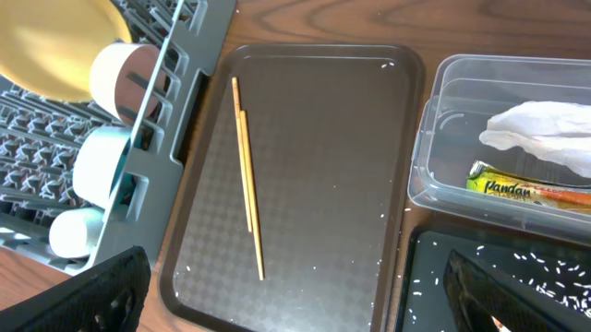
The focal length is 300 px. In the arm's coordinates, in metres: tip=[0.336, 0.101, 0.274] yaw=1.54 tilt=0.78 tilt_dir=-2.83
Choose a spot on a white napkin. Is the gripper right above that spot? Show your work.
White napkin: at (545, 127)
Going straight down, the gripper lands at: (367, 261)
Offset right in the picture ≈ 0.185 m
Offset up in the picture ≈ 0.129 m
Picture right, in the arm's axes = (cos(yaw), sin(yaw)) = (cos(1.54), sin(1.54)) = (0.031, 1.000)
Picture up, in the arm's axes = (-sin(yaw), cos(yaw)) = (-1.000, 0.031)
Move = offset right · picture right + offset up · picture up = 0.185 · (0.031, 1.000) + 0.129 · (-1.000, 0.031) = (-0.123, 0.189) m
New position = tip + move = (0.336, 0.101) + (-0.123, 0.189) = (0.213, 0.290) m
Length of the move = √((-0.123)² + 0.189²) = 0.225 m
Lined up (within 0.02 m)? 0.225 ≥ 0.02, so no
